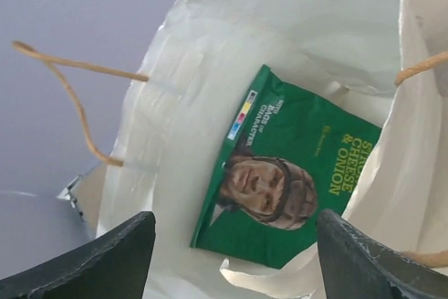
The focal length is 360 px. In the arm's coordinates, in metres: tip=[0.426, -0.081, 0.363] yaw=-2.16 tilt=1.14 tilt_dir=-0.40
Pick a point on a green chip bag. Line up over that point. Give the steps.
Green chip bag: at (296, 152)
Spot straight below the gripper: (346, 242)
Error right in the image ≈ -0.034 m
Error up in the image ≈ 0.096 m
Image right, in the arm's axes = (cos(yaw), sin(yaw)) = (cos(-2.16), sin(-2.16)) = (-0.556, -0.831)
Image up, in the arm's axes = (-sin(yaw), cos(yaw)) = (0.831, -0.556)
Move = error right × image right + error up × image up = -0.034 × (-0.556, -0.831) + 0.096 × (0.831, -0.556) = (0.099, -0.025) m
Goal = tip + move = (0.426, -0.081) + (0.099, -0.025) = (0.525, -0.106) m
Distance to move = √(0.099² + (-0.025)²) = 0.102 m
Already lined up (within 0.02 m)? 0.102 ≥ 0.02, so no
